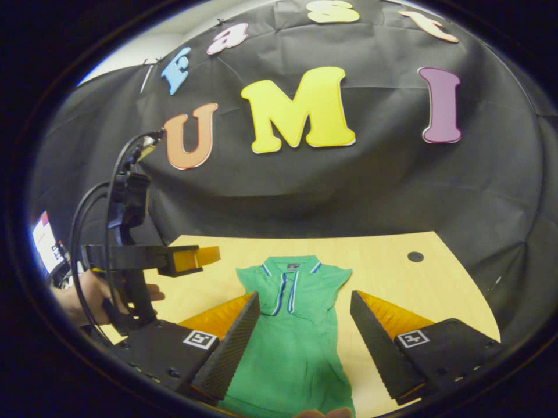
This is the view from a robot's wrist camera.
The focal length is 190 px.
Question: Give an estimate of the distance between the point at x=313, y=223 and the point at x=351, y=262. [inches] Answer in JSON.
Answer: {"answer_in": 9.3}

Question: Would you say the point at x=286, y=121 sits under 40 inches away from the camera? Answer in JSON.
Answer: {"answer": true}

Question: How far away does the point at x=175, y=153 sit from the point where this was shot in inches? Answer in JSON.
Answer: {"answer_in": 27.9}

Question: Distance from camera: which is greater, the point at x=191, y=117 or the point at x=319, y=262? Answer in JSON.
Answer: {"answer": "point at x=191, y=117"}

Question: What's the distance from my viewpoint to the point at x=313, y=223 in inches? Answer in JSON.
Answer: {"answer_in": 26.8}

